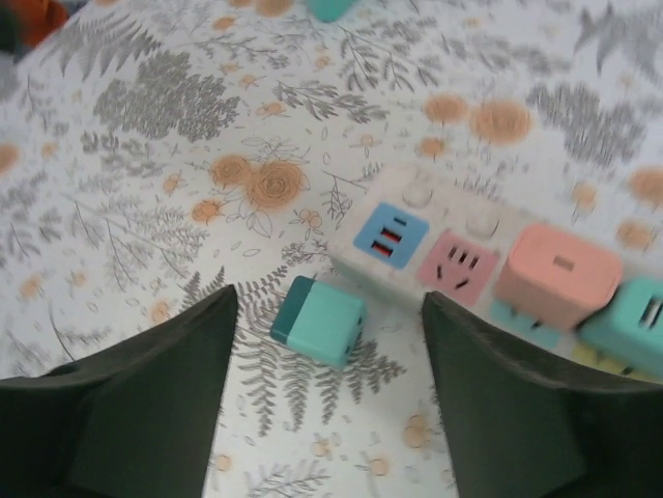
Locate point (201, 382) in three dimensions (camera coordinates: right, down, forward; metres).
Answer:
(-0.036, 0.037, 0.112)

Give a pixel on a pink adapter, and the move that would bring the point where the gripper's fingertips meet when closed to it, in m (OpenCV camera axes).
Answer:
[559,275], offset (0.097, -0.007, 0.021)

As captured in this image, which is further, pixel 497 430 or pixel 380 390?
pixel 380 390

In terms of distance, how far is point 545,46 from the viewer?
0.32 m

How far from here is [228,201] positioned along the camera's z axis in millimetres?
310

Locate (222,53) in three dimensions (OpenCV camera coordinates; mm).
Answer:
(-107, -187, 390)

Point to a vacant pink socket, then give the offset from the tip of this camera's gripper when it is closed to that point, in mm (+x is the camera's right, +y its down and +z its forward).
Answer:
(457, 267), offset (70, -8, 75)

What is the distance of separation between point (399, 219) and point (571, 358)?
114mm

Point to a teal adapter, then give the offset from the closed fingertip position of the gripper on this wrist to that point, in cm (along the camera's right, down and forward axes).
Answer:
(627, 322), offset (11.4, 0.9, 0.5)

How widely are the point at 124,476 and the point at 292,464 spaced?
0.17m

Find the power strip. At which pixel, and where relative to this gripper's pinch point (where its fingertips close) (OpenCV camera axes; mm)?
(365, 249), offset (20, -18, 90)

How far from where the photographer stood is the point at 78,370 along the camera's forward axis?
0.248 feet

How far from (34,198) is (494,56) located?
0.41m

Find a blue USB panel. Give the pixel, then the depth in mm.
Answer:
[391,234], 240 mm

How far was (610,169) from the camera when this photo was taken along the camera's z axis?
265mm

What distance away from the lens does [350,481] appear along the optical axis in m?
0.21

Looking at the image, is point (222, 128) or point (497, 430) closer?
point (497, 430)

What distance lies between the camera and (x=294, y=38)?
38.0 centimetres

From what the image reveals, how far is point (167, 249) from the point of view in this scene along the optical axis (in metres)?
0.30

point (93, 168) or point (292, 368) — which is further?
point (93, 168)

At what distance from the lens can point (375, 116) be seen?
1.051ft

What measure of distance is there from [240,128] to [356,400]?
0.774 ft
